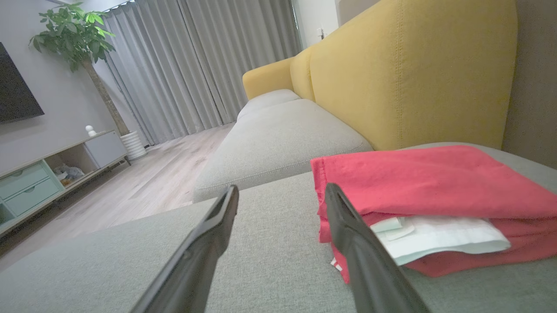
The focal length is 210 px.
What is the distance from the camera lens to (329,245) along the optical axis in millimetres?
239

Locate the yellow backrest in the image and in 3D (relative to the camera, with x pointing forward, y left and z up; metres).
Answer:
(413, 65), at (0.458, -0.294, 0.237)

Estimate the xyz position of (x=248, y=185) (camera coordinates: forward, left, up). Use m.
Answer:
(0.601, 0.084, -0.033)

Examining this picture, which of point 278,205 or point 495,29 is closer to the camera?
point 278,205

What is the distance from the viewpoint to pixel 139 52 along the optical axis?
319.1 centimetres

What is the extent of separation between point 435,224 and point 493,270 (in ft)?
0.199

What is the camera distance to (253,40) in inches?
126.11

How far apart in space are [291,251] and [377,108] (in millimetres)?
494

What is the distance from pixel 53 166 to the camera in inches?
82.64

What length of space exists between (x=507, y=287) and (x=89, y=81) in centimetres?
403.6

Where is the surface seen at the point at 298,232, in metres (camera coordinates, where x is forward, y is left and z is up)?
(0.269, -0.025, -0.074)

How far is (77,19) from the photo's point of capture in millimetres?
2373

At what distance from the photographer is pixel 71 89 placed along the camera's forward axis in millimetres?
2508

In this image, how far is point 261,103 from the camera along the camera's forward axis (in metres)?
1.945

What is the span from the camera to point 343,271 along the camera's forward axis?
7.65 inches

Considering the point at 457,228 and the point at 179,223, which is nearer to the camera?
the point at 457,228

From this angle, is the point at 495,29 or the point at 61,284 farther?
the point at 495,29

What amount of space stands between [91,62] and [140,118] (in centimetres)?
106.4
